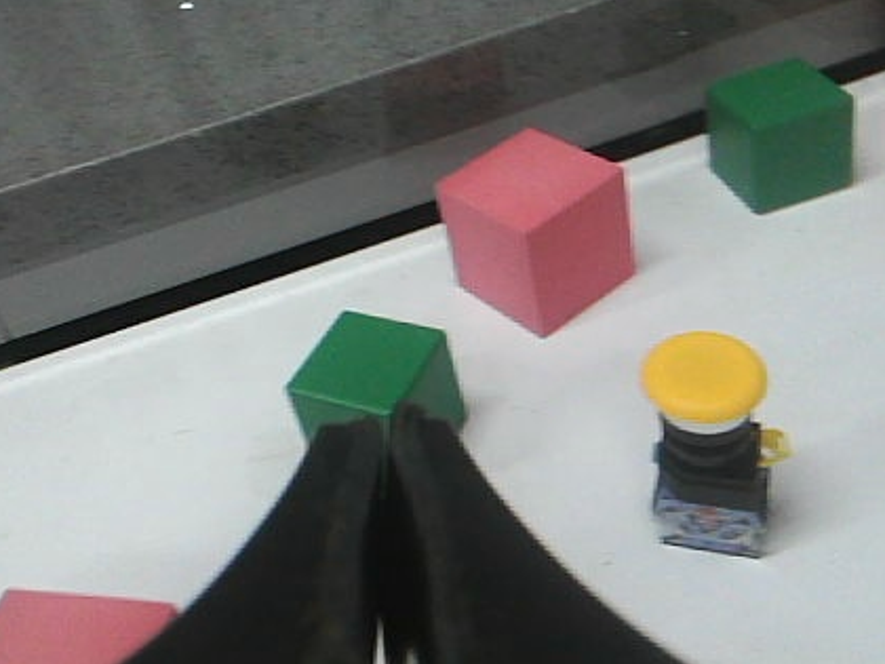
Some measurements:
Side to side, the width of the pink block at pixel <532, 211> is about 4 in.
